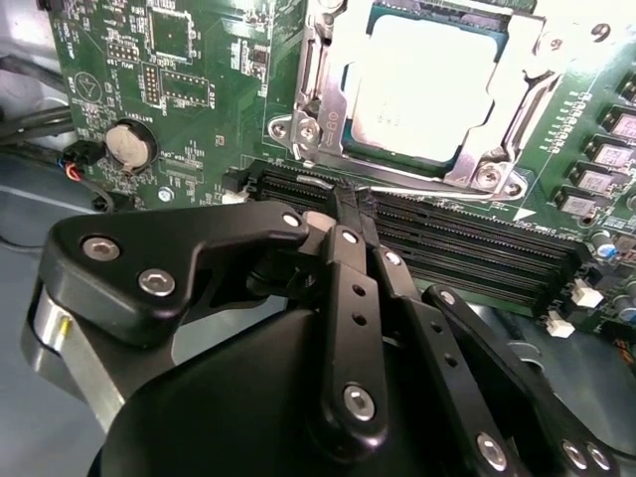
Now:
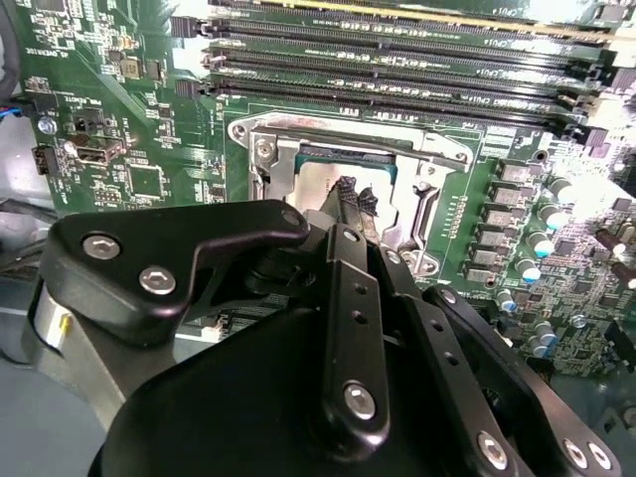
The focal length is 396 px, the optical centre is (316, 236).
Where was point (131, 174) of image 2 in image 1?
[153, 22]
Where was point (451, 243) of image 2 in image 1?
[550, 160]
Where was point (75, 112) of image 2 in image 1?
out of view
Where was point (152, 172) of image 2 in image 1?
[179, 21]
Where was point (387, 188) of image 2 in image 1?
[487, 67]
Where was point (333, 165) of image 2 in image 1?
[420, 25]
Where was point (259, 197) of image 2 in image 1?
[313, 66]
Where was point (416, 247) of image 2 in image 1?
[505, 159]
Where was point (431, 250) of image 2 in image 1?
[522, 167]
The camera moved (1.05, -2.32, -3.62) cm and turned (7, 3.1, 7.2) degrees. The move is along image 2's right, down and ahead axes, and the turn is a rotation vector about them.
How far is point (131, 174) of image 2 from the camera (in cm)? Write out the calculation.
Match in image 1: (153, 22)
Lens distortion: small
Without the rotation = (153, 22) rotated by (-7, -3.1, -7.2) degrees = (115, 99)
Shift in y = 99 − 174 = -75 px
Pixels from centre = 99 − 236 = -137 px
Depth = (focal length × move down − pixels from centre × move ahead) / shift = (396 × (-2.32) − (-137) × (-3.62)) / (-75) = (-918.72 − 495.94) / (-75) = -1414.66 / (-75) = 18.9 cm
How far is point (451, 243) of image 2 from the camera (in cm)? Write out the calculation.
Match in image 1: (550, 160)
Lens distortion: small
Without the rotation = (550, 160) rotated by (-7, -3.1, -7.2) degrees = (510, 185)
Shift in x = 510 − 451 = 59 px
Pixels from centre = 510 − 316 = 194 px
Depth = (focal length × move right − pixels from centre × move ahead) / shift = (396 × 1.05 − 194 × (-3.62)) / 59 = (415.8 − (-702.28)) / 59 = 1118.08 / 59 = 19.0 cm
